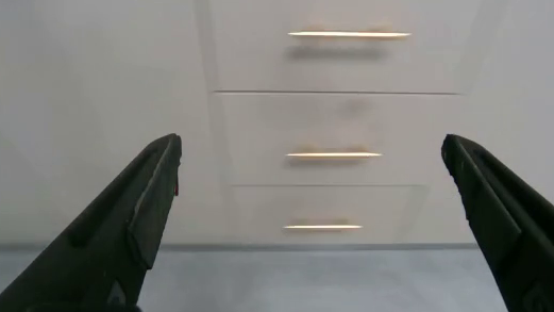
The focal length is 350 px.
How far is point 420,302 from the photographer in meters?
0.875

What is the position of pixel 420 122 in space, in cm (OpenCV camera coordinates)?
(27.7, -6.4, 66.1)

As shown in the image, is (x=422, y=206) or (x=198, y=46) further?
(x=422, y=206)

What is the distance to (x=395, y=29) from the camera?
53.0cm

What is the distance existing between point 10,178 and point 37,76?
0.291 metres

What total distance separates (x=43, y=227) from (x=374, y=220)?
31.82 inches

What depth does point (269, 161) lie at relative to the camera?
0.711m

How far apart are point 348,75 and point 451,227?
23.26 inches

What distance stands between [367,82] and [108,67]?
0.422 m

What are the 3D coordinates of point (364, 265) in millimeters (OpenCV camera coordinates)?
(238, 298, 942)

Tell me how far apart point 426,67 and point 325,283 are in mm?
598

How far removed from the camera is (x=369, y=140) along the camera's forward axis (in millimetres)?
681

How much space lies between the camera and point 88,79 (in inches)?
22.37

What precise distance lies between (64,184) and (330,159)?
559 millimetres

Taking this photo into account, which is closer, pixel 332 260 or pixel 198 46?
pixel 198 46

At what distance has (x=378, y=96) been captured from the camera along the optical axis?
613mm

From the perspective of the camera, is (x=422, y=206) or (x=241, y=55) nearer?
(x=241, y=55)

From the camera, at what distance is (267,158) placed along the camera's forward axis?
0.704 m

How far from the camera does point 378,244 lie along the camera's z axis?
97.4 centimetres

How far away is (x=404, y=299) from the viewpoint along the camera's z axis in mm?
880

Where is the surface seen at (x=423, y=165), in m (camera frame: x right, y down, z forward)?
(0.317, 0.020, 0.740)
